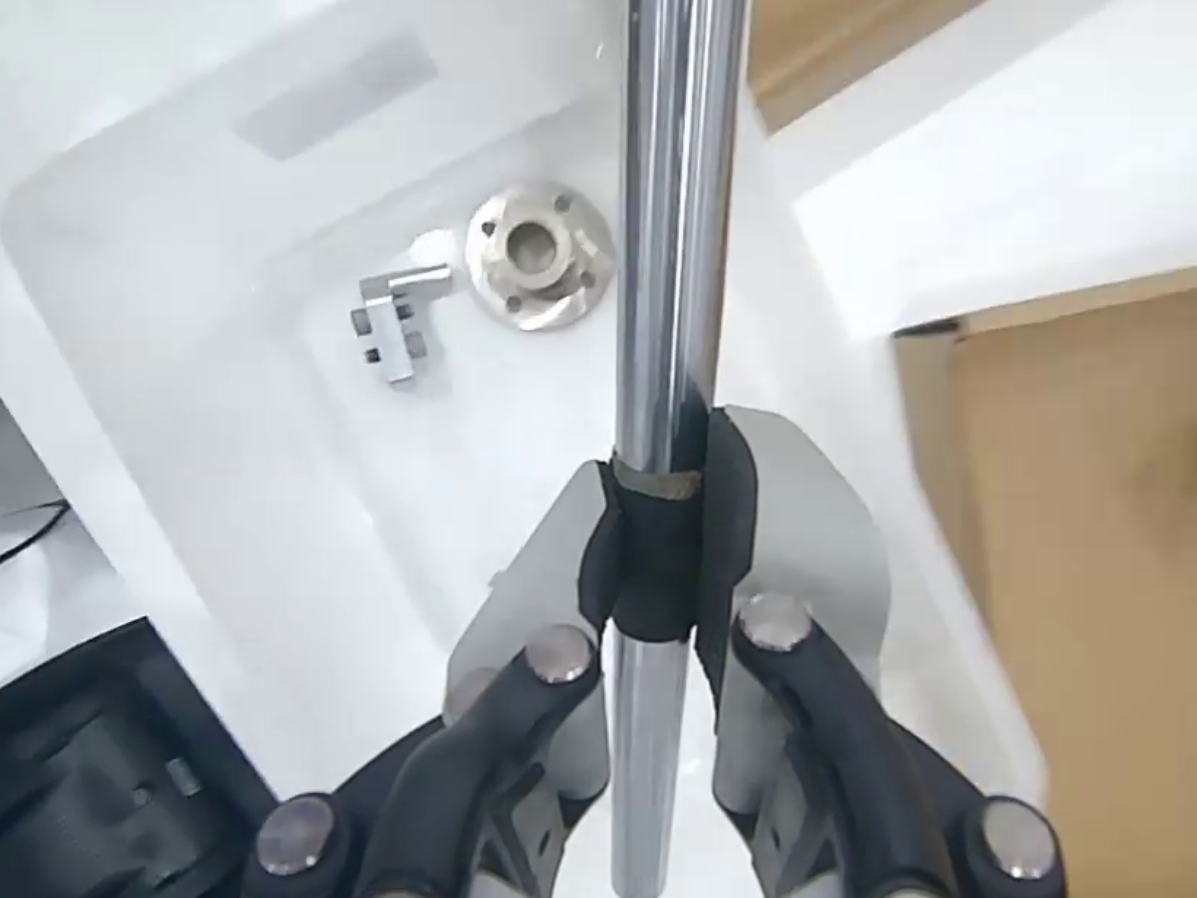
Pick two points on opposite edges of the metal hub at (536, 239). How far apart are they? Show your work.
Physical size ≈ 5.7 cm
Endpoints: (525, 184), (554, 327)
Size in pixels = sqrt((554 - 525)^2 + (327 - 184)^2) = 146 px
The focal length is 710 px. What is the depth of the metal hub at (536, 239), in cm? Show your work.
Distance = focal length * physical size / size in pixels = 710 * 5.7 / 146 = 27.7 cm
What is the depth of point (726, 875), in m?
0.316
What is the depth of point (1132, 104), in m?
0.284
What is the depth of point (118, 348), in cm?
21.1
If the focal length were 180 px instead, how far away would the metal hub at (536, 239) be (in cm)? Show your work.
Distance = focal length * physical size / size in pixels = 180 * 5.7 / 146 = 7.0 cm
